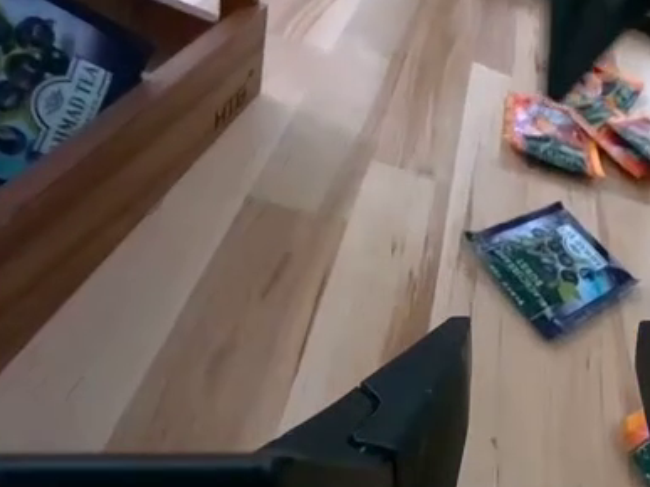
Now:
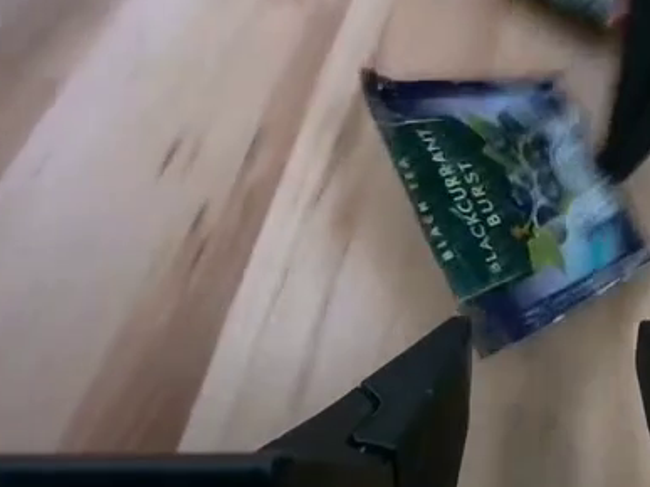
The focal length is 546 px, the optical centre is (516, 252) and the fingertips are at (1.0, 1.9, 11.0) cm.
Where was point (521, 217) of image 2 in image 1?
[552, 278]
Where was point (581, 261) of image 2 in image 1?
[590, 293]
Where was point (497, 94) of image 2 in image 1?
[530, 220]
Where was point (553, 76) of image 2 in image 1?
[558, 204]
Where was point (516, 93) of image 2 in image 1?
[540, 216]
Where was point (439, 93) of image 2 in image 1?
[502, 230]
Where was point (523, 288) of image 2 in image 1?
[559, 310]
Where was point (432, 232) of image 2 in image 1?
[511, 293]
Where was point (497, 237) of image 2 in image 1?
[542, 289]
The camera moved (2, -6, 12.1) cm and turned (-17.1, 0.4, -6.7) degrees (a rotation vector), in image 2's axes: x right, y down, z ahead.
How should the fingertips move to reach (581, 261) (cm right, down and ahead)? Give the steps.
In image 1: (590, 293)
Lens distortion: small
Without the rotation = (590, 293) rotated by (17.1, -0.4, 6.7) degrees = (592, 137)
Shift in y = 137 − 261 = -124 px
Pixels from centre = 137 − 252 = -115 px
Depth = (focal length × move down − pixels from centre × move ahead) ÷ shift = (546 × (-6) − (-115) × 12.1) ÷ (-124) = (-3276 − (-1391.5)) ÷ (-124) = -1884.5 ÷ (-124) = 15.2 cm
Right of the camera = (x − centre x) × depth ÷ focal length = (581 − 516) × 15.2 ÷ 546 = 1.8 cm
Down from the camera = (y − centre y) × depth ÷ focal length = (261 − 252) × 15.2 ÷ 546 = 0.3 cm
From the fingertips = (right, down, depth) − fingertips = (1.8, 0.3, 15.2) − (1.0, 1.9, 11.0) = (0.8, -1.6, 4.2) cm
If I closed now, would that point be between the fingertips? no
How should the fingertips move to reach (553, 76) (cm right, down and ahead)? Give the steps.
In image 1: (558, 204)
Lens distortion: small
Without the rotation = (558, 204) rotated by (17.1, -0.4, 6.7) degrees = (573, 36)
Shift in y = 36 − 76 = -40 px
Pixels from centre = 36 − 252 = -216 px
Depth = (focal length × move down − pixels from centre × move ahead) ÷ shift = (546 × (-6) − (-216) × 12.1) ÷ (-40) = (-3276 − (-2613.6)) ÷ (-40) = -662.4 ÷ (-40) = 16.6 cm
Right of the camera = (x − centre x) × depth ÷ focal length = (553 − 516) × 16.6 ÷ 546 = 1.1 cm
Down from the camera = (y − centre y) × depth ÷ focal length = (76 − 252) × 16.6 ÷ 546 = -5.4 cm
From the fingertips = (right, down, depth) − fingertips = (1.1, -5.4, 16.6) − (1.0, 1.9, 11.0) = (0.1, -7.3, 5.6) cm
If I closed now, would that point be between the fingertips? no
